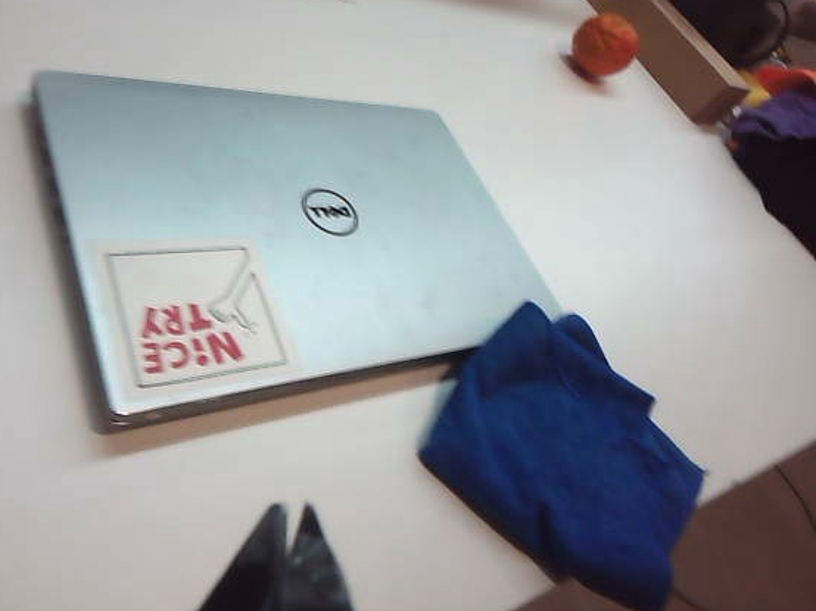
Q: What is the separation between the fingertips and the rag in centimeters?
A: 35.2 centimeters
Q: Robot self-check: advance 13 centimeters in gripper direction; still short of the laptop? (yes/no)
A: Yes
Q: Relative to the gripper, is the laptop on the left? (yes/no)
A: Yes
